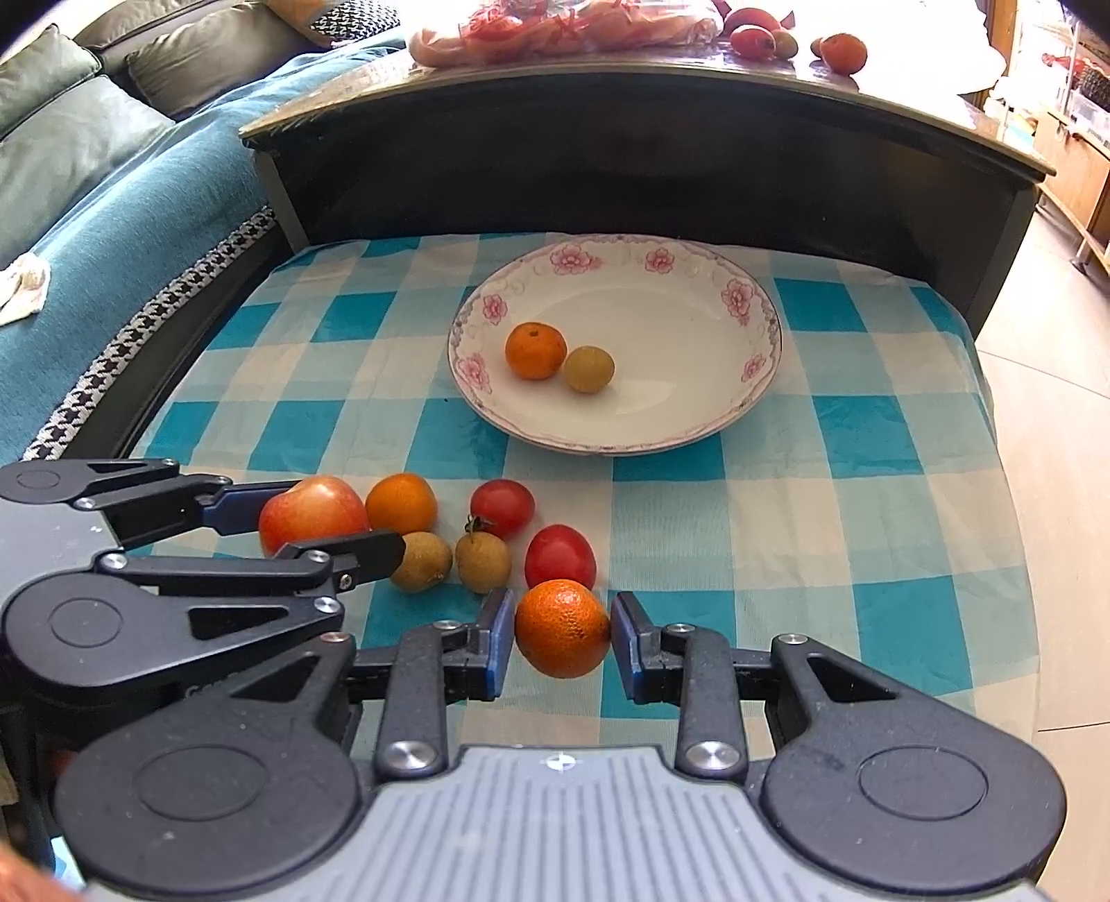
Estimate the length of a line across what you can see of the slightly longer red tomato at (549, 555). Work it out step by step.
True size ≈ 2.9 cm
Opposite edges: (525, 555), (594, 557)
Size in the image = √((594 - 525)² + (557 - 555)²) = 69 px
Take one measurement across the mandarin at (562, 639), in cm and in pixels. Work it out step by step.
True size ≈ 2.8 cm
Opposite edges: (562, 579), (562, 678)
Size in the image = 678 - 579 = 99 px
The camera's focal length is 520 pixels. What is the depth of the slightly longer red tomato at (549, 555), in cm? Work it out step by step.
Depth = focal length · true size / size in the image = 520 · 2.9 / 69 = 21.9 cm
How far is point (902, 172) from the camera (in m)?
0.244
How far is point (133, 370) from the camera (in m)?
0.311
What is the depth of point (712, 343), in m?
0.282
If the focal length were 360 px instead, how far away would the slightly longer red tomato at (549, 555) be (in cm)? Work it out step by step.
Depth = focal length · true size / size in the image = 360 · 2.9 / 69 = 15.1 cm
